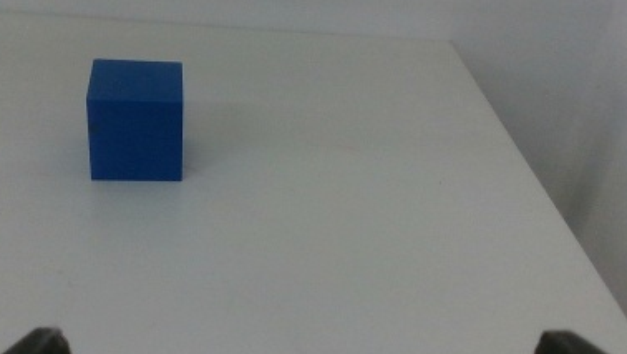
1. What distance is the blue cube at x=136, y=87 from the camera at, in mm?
421 mm
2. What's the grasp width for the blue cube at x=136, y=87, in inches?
2.0 in
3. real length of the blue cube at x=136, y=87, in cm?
7.3 cm
